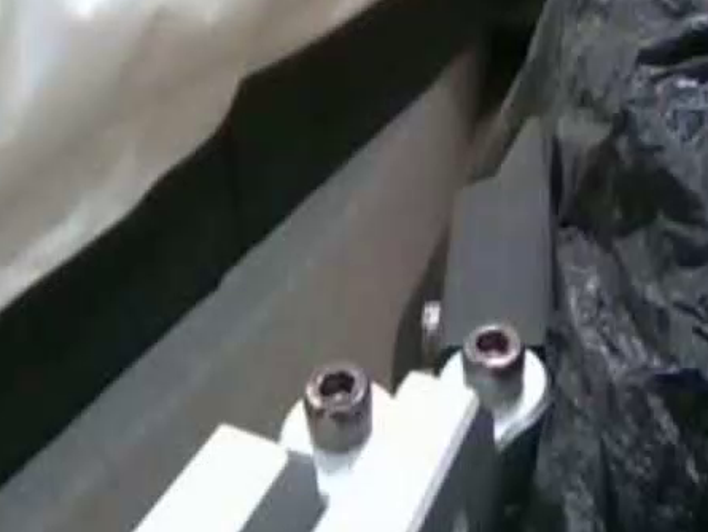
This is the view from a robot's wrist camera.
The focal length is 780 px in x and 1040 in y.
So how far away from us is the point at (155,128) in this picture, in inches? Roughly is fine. It's roughly 18 in from the lens.
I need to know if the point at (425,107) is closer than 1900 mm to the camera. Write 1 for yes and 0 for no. 1
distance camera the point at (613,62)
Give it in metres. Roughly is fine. 0.11 m.
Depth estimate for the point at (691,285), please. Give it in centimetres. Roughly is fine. I'd estimate 9 cm.
